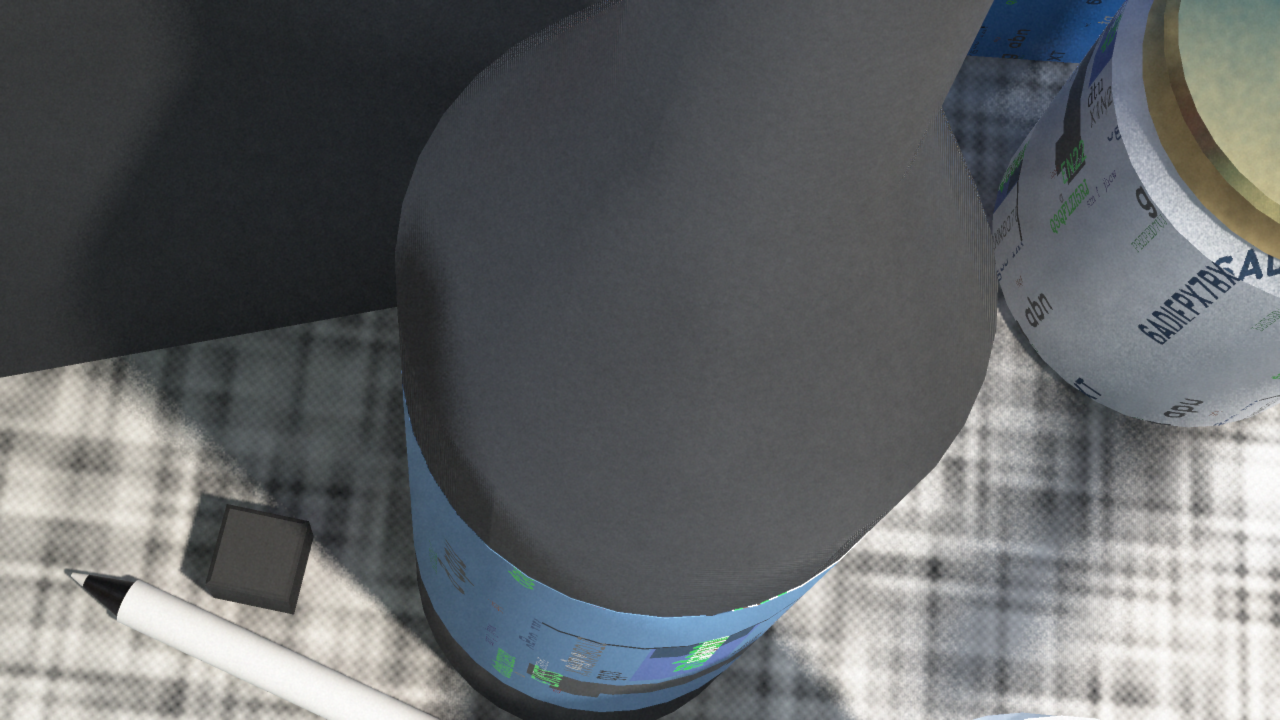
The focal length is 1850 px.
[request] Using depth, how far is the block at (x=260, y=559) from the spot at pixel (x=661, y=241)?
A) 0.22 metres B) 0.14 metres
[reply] A
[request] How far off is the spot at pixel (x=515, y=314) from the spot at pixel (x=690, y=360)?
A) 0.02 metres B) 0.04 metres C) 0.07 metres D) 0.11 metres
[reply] A
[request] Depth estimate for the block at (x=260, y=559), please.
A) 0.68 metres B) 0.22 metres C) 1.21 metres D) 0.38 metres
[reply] D
